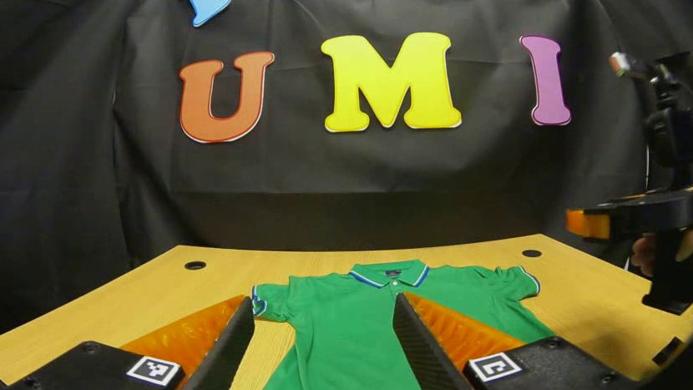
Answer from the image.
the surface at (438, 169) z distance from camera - 637 millimetres
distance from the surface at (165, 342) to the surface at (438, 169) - 654 millimetres
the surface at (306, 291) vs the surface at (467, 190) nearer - the surface at (306, 291)
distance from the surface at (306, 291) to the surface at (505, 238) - 583 millimetres
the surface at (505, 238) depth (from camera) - 680 millimetres
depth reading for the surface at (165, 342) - 71 millimetres
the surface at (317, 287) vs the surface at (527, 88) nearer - the surface at (317, 287)
